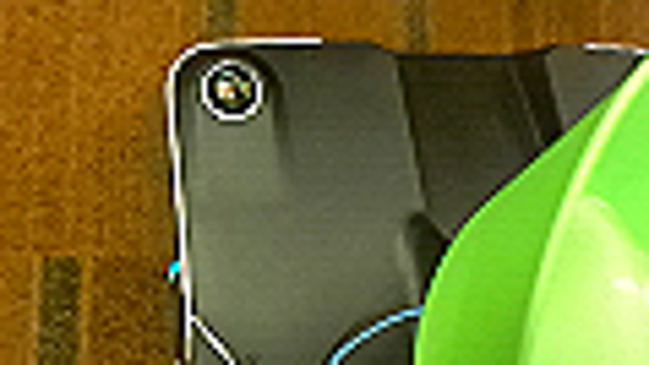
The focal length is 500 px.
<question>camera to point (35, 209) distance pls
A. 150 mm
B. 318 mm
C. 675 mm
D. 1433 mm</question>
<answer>C. 675 mm</answer>
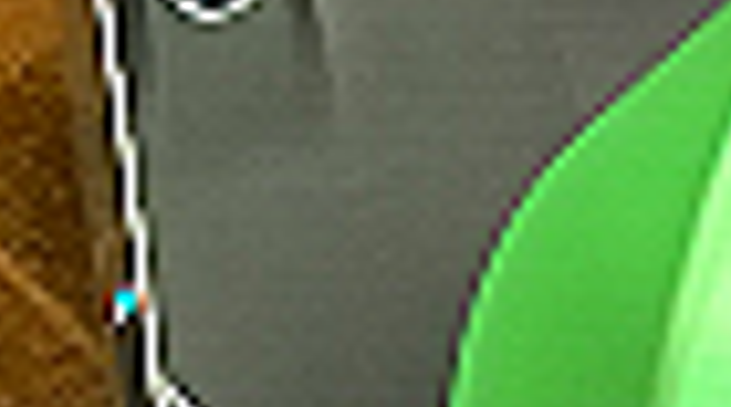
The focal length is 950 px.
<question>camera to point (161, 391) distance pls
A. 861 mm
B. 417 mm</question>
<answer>B. 417 mm</answer>
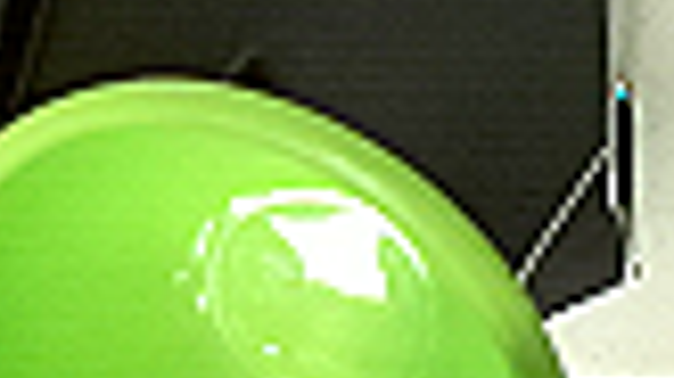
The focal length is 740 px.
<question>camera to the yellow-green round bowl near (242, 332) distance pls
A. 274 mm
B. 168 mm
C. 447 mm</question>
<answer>B. 168 mm</answer>
